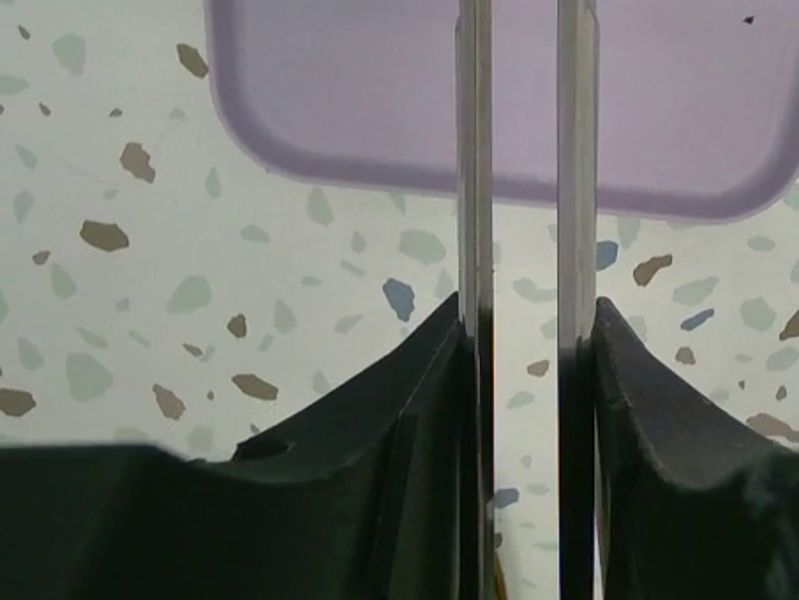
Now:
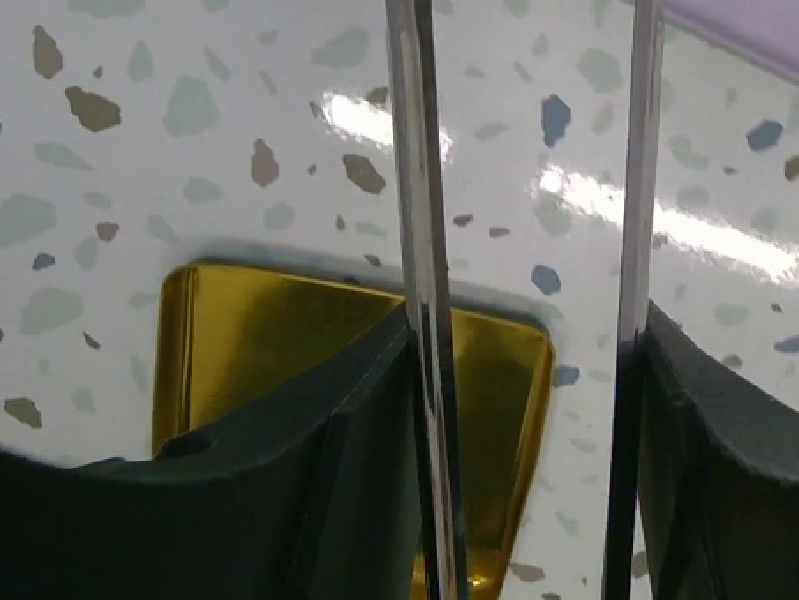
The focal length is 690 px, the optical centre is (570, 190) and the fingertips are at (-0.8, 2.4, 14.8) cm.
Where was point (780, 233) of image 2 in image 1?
[655, 333]
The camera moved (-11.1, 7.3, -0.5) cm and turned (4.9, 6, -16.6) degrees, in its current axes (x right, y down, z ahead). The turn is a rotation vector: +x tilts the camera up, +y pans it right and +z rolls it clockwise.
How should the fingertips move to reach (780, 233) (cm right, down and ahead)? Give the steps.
Match in image 1: (655, 333)
Lens distortion: small
With the camera's turn undone = (655, 333) rotated by (-4.9, -6, 16.6) degrees = (531, 403)
Shift in x = 531 - 780 = -249 px
Pixels from centre = 531 - 570 = -39 px
Depth = (focal length × move right - pixels from centre × move ahead) / shift = (690 × (-11.1) - (-39) × (-0.5)) / (-249) = (-7659 - 19.5) / (-249) = -7678.5 / (-249) = 30.8 cm
Right of the camera = (x - centre x) × depth / focal length = (780 - 570) × 30.8 / 690 = 9.4 cm
Down from the camera = (y - centre y) × depth / focal length = (233 - 190) × 30.8 / 690 = 1.9 cm
Offset = (right, down, depth) - fingertips = (9.4, 1.9, 30.8) - (-0.8, 2.4, 14.8) = (10.2, -0.5, 16.0) cm
Is that point where the fingertips would close? no
